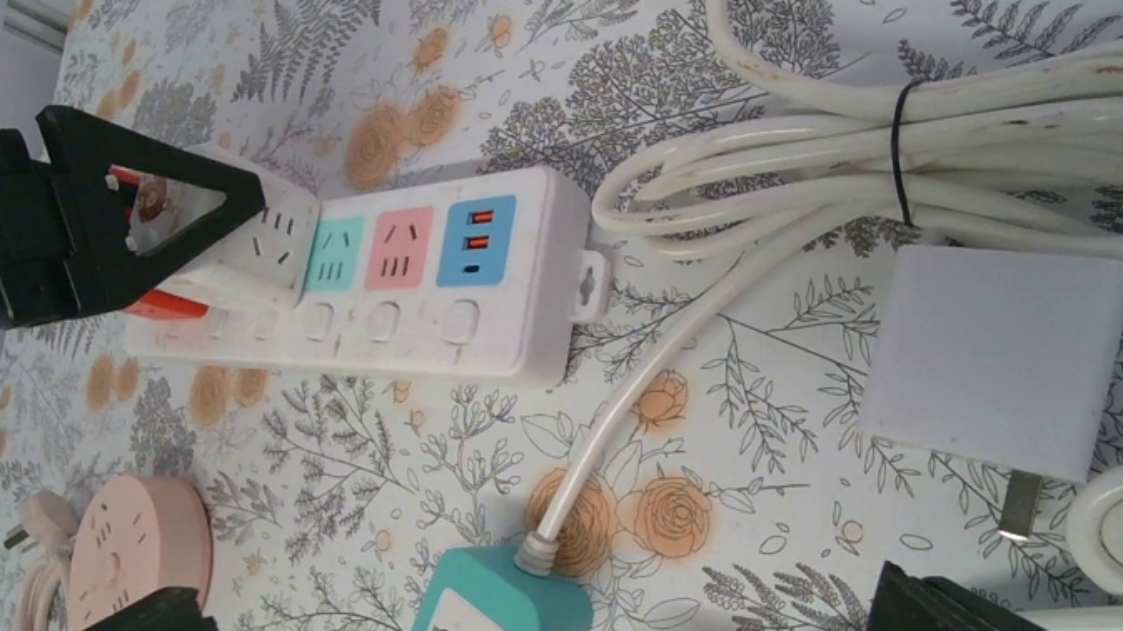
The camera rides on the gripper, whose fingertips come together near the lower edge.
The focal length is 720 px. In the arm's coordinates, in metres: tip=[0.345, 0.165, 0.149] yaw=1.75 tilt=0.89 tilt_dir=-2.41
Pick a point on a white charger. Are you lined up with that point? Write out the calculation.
White charger: pixel (1003, 321)
Spot straight below the gripper: (829, 597)
Offset right in the image ≈ 0.054 m
Offset up in the image ≈ 0.063 m
Image right, in the arm's axes = (cos(yaw), sin(yaw)) = (cos(1.75), sin(1.75)) = (-0.178, 0.984)
Image up, in the arm's axes = (-sin(yaw), cos(yaw)) = (-0.984, -0.178)
Move = offset right × image right + offset up × image up = 0.054 × (-0.178, 0.984) + 0.063 × (-0.984, -0.178) = (-0.072, 0.042) m
Goal = tip + move = (0.345, 0.165) + (-0.072, 0.042) = (0.273, 0.207) m
Length of the move = √((-0.072)² + 0.042²) = 0.083 m
Lined up (within 0.02 m)? 0.083 ≥ 0.02, so no
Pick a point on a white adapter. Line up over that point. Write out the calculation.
White adapter: pixel (246, 272)
Spot straight below the gripper: (829, 597)
Offset right in the image ≈ -0.204 m
Offset up in the image ≈ 0.129 m
Image right, in the arm's axes = (cos(yaw), sin(yaw)) = (cos(1.75), sin(1.75)) = (-0.178, 0.984)
Image up, in the arm's axes = (-sin(yaw), cos(yaw)) = (-0.984, -0.178)
Move = offset right × image right + offset up × image up = -0.204 × (-0.178, 0.984) + 0.129 × (-0.984, -0.178) = (-0.091, -0.224) m
Goal = tip + move = (0.345, 0.165) + (-0.091, -0.224) = (0.254, -0.059) m
Length of the move = √((-0.091)² + (-0.224)²) = 0.242 m
Already lined up (within 0.02 m)? 0.242 ≥ 0.02, so no
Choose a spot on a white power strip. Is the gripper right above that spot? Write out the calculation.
White power strip: pixel (453, 281)
Spot straight below the gripper: (829, 597)
Offset right in the image ≈ -0.116 m
Offset up in the image ≈ 0.113 m
Image right, in the arm's axes = (cos(yaw), sin(yaw)) = (cos(1.75), sin(1.75)) = (-0.178, 0.984)
Image up, in the arm's axes = (-sin(yaw), cos(yaw)) = (-0.984, -0.178)
Move = offset right × image right + offset up × image up = -0.116 × (-0.178, 0.984) + 0.113 × (-0.984, -0.178) = (-0.091, -0.134) m
Goal = tip + move = (0.345, 0.165) + (-0.091, -0.134) = (0.254, 0.031) m
Length of the move = √((-0.091)² + (-0.134)²) = 0.162 m
Lined up (within 0.02 m)? 0.162 ≥ 0.02, so no
